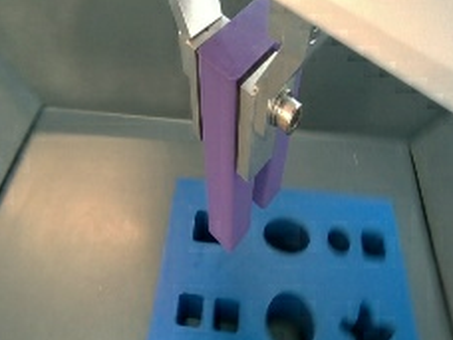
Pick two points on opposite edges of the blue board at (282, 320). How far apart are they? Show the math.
Actual span: about 22.7 cm
Edge pixels: (151, 320), (412, 320)
Span in the image = 412 - 151 = 261 px
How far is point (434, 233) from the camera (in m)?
0.348
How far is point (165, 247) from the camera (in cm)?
30.4
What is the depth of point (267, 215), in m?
0.317
